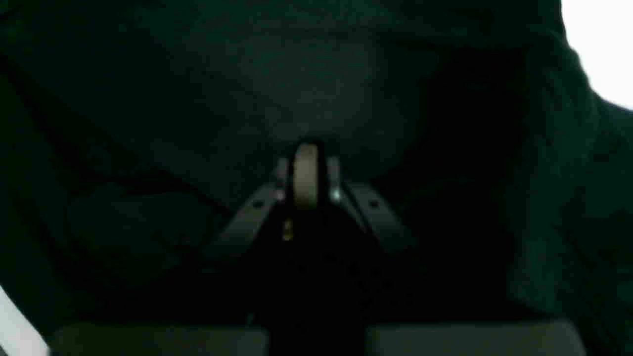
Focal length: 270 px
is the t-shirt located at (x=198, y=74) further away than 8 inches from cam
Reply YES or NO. NO
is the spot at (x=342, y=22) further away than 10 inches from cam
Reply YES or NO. NO
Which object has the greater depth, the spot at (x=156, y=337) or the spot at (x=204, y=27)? the spot at (x=204, y=27)
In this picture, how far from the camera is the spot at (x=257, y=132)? 5.0 inches
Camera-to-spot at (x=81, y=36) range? 4.7 inches
